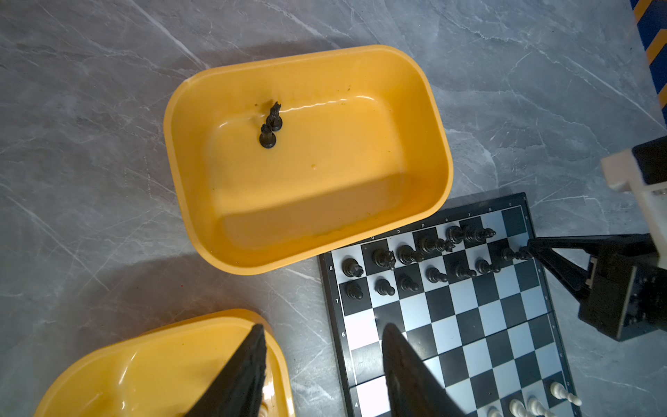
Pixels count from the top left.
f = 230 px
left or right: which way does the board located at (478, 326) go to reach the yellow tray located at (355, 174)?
left
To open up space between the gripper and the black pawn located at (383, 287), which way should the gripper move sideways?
left
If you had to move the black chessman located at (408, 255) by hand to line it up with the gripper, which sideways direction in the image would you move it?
left
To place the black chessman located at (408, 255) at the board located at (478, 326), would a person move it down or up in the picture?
down
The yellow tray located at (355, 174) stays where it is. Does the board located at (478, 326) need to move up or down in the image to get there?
up
